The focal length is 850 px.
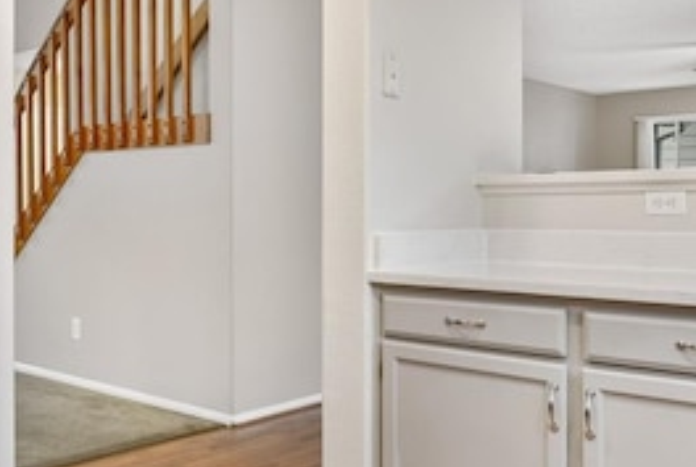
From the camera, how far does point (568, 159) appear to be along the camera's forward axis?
10.5 m

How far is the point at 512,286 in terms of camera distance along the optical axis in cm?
220

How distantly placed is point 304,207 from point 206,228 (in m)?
0.57

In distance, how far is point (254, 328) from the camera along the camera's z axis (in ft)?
14.1

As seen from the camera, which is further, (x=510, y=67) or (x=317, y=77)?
(x=317, y=77)

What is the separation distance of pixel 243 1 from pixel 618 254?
2361 mm

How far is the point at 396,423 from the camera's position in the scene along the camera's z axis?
2472 millimetres

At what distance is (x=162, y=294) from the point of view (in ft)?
14.7

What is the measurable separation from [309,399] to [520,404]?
2.57 m

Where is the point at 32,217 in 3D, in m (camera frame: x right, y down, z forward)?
(-1.99, -0.10, 5.14)

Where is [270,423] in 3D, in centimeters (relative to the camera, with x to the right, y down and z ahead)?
(-41, 95, 429)

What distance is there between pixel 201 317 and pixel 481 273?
218cm

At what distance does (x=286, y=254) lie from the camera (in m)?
4.48

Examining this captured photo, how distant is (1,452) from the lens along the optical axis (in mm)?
2440

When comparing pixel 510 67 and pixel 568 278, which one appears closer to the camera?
pixel 568 278

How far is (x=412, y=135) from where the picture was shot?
2.65 m

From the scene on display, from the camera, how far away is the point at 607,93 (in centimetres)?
1090

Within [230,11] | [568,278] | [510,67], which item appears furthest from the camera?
[230,11]

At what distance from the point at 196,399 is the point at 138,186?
1202 mm

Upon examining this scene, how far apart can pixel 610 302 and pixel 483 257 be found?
0.86 metres

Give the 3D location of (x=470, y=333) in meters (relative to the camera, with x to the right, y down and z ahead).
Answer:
(0.31, 0.26, 2.32)

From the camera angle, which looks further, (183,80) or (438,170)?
(183,80)

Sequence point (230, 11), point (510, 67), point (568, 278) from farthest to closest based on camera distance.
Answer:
point (230, 11) > point (510, 67) > point (568, 278)
